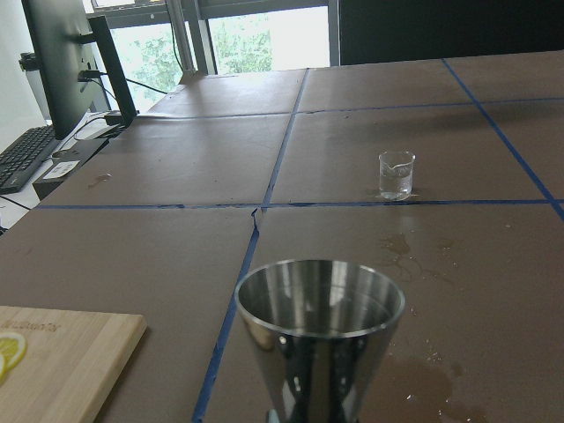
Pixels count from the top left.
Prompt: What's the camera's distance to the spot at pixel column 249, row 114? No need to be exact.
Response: I'd say 98 centimeters.

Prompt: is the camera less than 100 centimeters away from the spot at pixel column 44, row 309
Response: yes

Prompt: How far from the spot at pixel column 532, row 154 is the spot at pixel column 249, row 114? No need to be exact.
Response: I get 59 centimeters.

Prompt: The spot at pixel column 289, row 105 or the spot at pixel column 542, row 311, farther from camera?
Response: Probably the spot at pixel column 289, row 105.

